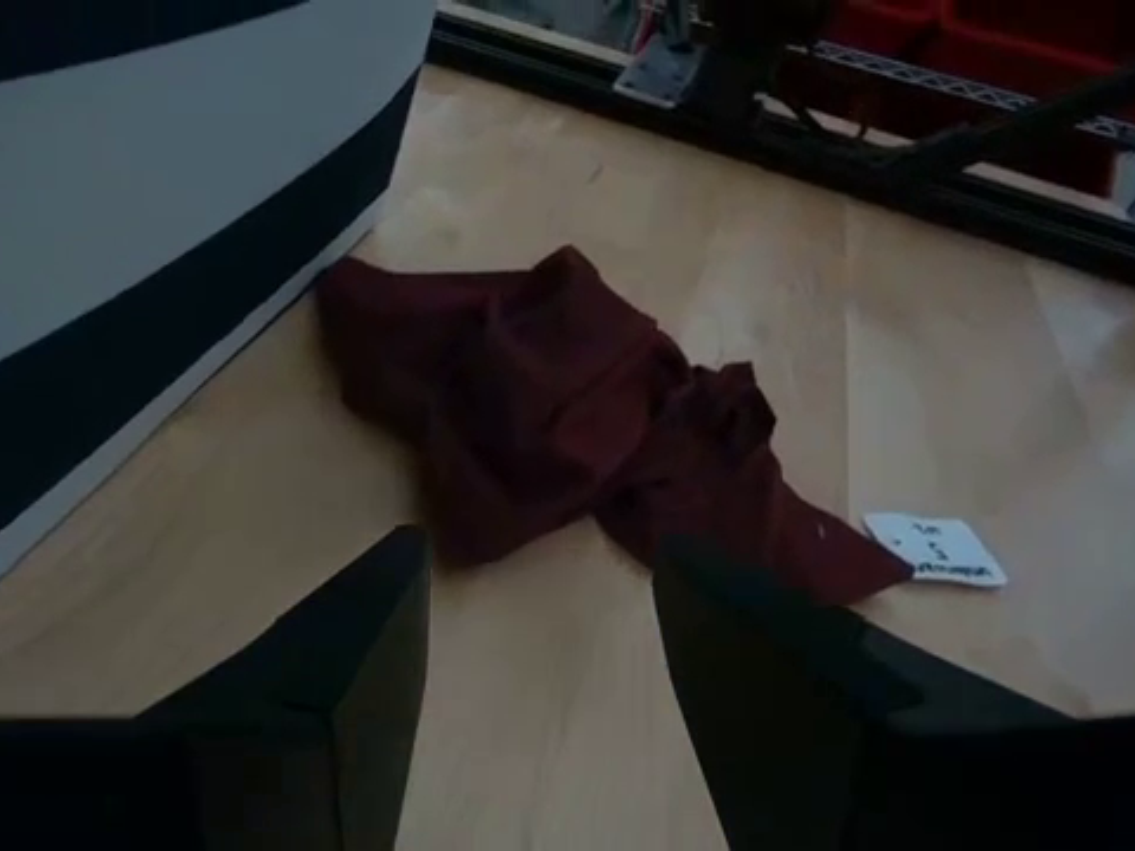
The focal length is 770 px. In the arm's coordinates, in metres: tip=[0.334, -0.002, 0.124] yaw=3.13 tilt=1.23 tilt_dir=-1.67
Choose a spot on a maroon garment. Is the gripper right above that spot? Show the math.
Maroon garment: pixel (509, 367)
Spot straight below the gripper: below the picture
Offset right in the picture ≈ 0.020 m
Offset up in the picture ≈ 0.161 m
Picture right, in the arm's axes = (cos(yaw), sin(yaw)) = (cos(3.13), sin(3.13)) = (-1.000, 0.012)
Picture up, in the arm's axes = (-sin(yaw), cos(yaw)) = (-0.012, -1.000)
Move = offset right · picture right + offset up · picture up = 0.020 · (-1.000, 0.012) + 0.161 · (-0.012, -1.000) = (-0.022, -0.161) m
Goal = tip + move = (0.334, -0.002) + (-0.022, -0.161) = (0.312, -0.163) m
Distance to move = √((-0.022)² + (-0.161)²) = 0.162 m
Lined up (within 0.02 m)? 0.162 ≥ 0.02, so no
